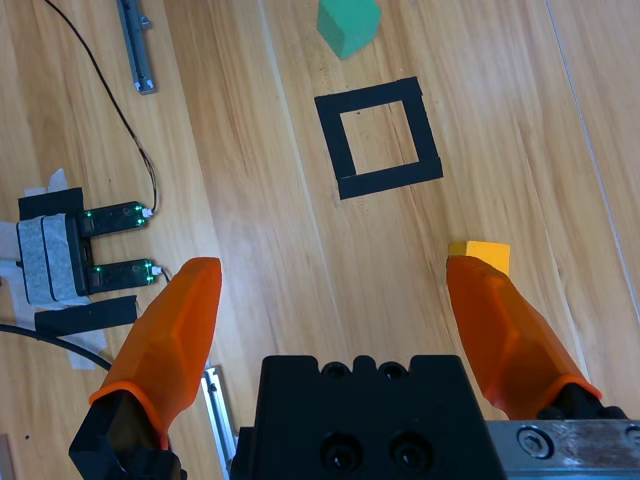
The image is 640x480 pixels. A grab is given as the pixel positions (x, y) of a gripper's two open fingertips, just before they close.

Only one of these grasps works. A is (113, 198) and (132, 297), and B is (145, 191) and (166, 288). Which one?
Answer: A

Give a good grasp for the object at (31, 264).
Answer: [[87, 202], [105, 301]]

